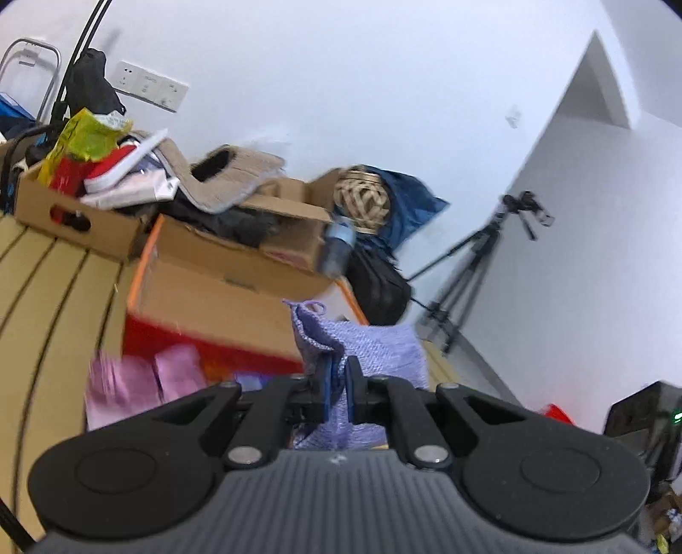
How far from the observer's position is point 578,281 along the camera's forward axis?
5.886 feet

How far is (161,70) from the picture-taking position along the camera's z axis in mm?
666

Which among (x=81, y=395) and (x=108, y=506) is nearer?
(x=108, y=506)

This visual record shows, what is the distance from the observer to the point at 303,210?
646 millimetres

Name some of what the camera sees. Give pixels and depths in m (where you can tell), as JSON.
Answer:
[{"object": "pink cloth", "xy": [141, 384], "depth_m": 0.212}, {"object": "lilac knitted cloth", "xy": [375, 345]}]

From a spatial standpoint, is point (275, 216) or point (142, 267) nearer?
point (142, 267)

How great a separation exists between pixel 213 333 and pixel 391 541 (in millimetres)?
385

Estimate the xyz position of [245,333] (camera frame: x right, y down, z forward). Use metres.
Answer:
(-0.128, 0.066, 0.420)

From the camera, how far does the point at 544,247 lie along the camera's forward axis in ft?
6.705

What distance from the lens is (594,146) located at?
1777mm

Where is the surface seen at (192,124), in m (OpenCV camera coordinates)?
(-0.444, -0.488, 0.804)

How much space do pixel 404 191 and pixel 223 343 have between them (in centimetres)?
87.9

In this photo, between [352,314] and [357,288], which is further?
[357,288]

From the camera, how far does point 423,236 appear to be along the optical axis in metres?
1.357

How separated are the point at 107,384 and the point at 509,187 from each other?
1.673 m

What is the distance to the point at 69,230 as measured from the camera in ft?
1.043

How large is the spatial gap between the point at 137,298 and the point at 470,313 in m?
2.537

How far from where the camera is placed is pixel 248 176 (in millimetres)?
620
